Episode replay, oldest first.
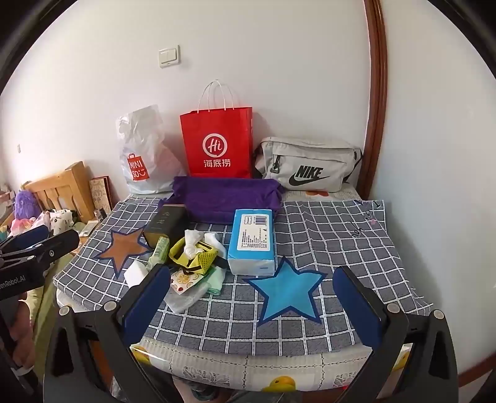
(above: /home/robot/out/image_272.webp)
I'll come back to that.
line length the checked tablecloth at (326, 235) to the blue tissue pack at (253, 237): 202 mm
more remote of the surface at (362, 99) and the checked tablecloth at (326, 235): the surface at (362, 99)
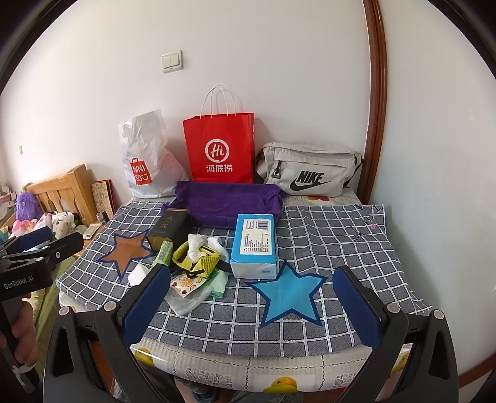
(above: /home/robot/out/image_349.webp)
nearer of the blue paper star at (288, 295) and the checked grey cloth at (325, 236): the blue paper star
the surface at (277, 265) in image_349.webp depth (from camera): 413 mm
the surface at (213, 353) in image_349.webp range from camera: 249 mm
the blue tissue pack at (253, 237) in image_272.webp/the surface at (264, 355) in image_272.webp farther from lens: the blue tissue pack at (253, 237) in image_272.webp
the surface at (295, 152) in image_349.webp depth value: 614 mm
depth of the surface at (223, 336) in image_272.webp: 269 mm
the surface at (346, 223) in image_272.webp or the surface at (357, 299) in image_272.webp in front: the surface at (357, 299) in image_272.webp
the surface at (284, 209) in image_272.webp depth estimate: 567 mm
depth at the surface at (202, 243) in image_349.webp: 416 mm
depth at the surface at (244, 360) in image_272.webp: 236 mm
